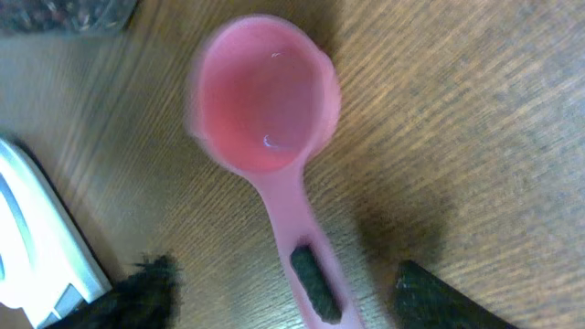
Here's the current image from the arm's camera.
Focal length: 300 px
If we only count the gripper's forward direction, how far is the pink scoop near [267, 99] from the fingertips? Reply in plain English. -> The axial distance from the jaws to the pink scoop near [267, 99] is 31 mm.
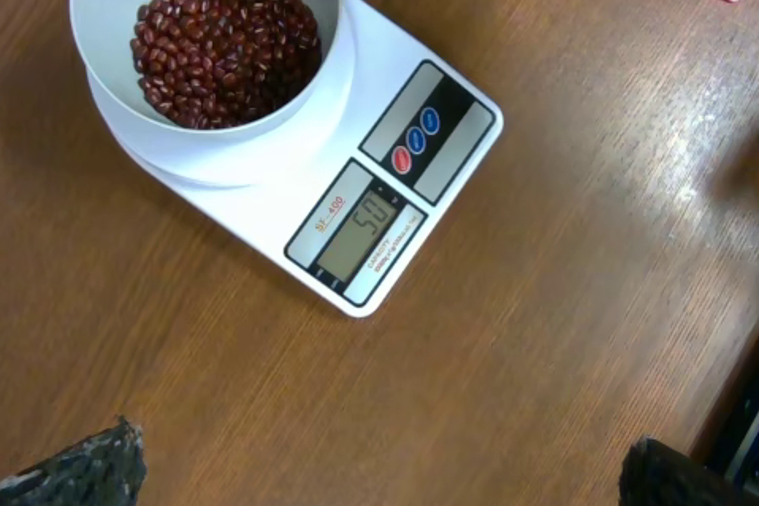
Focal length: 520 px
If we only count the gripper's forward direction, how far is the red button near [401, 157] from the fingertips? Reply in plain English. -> The axial distance from the jaws to the red button near [401, 157] is 230 mm.
